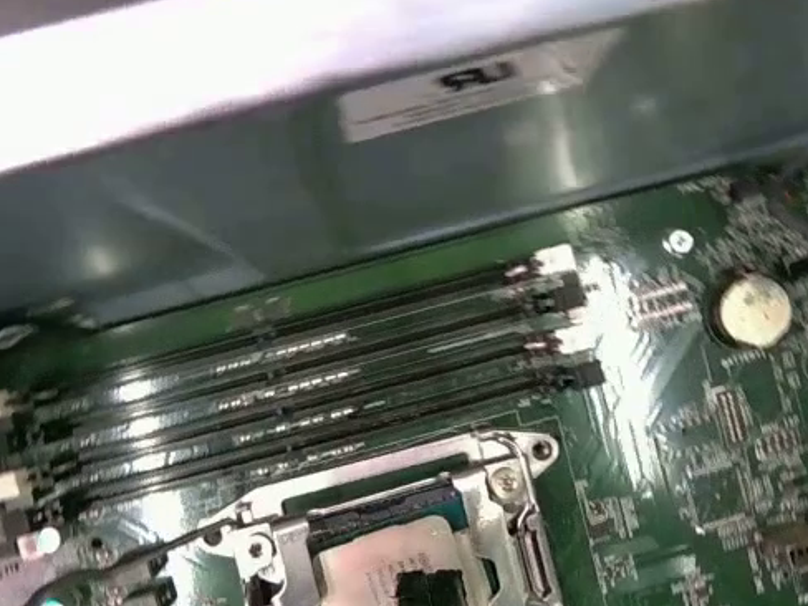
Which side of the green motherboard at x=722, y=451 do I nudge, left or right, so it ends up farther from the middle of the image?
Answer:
left
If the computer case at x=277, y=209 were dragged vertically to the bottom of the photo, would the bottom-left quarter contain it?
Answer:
yes
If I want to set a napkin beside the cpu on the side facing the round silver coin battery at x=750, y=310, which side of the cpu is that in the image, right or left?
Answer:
right
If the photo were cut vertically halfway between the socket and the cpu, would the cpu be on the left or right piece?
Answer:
left
